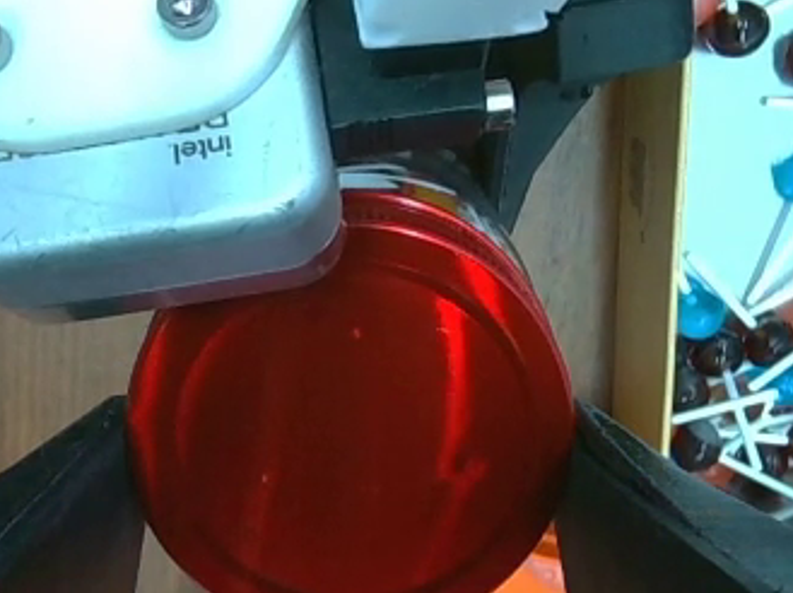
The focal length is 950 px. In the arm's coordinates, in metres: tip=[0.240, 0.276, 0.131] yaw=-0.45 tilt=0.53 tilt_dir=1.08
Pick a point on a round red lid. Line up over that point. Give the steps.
Round red lid: at (353, 411)
Where the gripper would land: (350, 418)
Gap right in the picture ~ 0.000 m
Gap up in the picture ~ 0.013 m
Picture right, in the arm's axes = (cos(yaw), sin(yaw)) = (cos(-0.45), sin(-0.45)) = (0.900, -0.435)
Picture up, in the arm's axes = (-sin(yaw), cos(yaw)) = (0.435, 0.900)
Move = gap right * picture right + gap up * picture up = 0.000 * (0.900, -0.435) + 0.013 * (0.435, 0.900) = (0.006, 0.012) m
Goal = tip + move = (0.240, 0.276) + (0.006, 0.012) = (0.246, 0.288) m
Distance to move = sqrt(0.006**2 + 0.012**2) = 0.013 m
Lined up before moving (within 0.02 m)? 0.013 < 0.02, so yes
